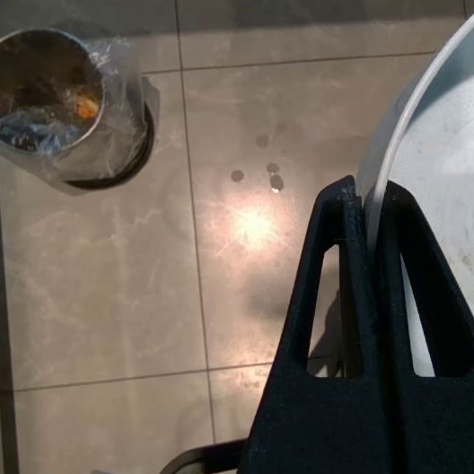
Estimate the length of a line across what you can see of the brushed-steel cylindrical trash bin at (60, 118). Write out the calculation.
True span ~ 22.8 cm
Opposite edges: (51, 181), (73, 36)
Span in pixels = sqrt((73 - 51)**2 + (181 - 36)**2) = 147 px
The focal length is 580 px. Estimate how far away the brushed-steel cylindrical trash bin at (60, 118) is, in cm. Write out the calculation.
Distance from the camera = focal length * true span / span in pixels = 580 * 22.8 / 147 = 90.0 cm
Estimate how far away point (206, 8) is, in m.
1.16
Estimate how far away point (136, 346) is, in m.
1.13
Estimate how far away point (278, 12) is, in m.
1.18
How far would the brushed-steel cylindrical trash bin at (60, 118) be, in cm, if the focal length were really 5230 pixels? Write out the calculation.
Distance from the camera = focal length * true span / span in pixels = 5230 * 22.8 / 147 = 811.2 cm
